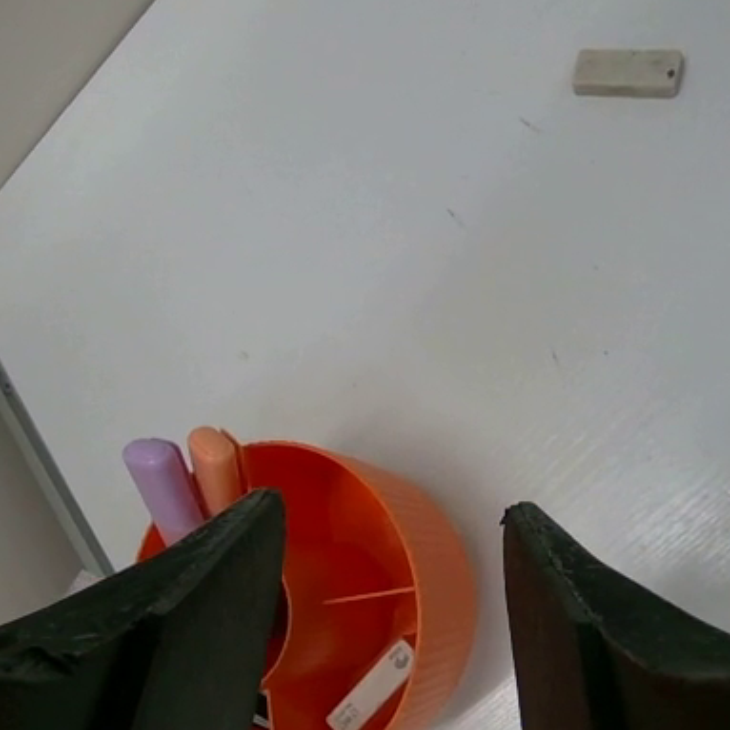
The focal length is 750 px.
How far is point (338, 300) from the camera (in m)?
0.443
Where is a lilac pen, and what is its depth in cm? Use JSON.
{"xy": [157, 488], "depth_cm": 31.3}
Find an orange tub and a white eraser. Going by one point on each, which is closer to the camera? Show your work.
Orange tub: pixel (448, 578), depth ≈ 32.9 cm
White eraser: pixel (629, 73), depth ≈ 38.5 cm
Compare the depths: 32.9 < 38.5
Answer: orange tub
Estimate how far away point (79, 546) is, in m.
0.518
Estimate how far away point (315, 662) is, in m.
0.308
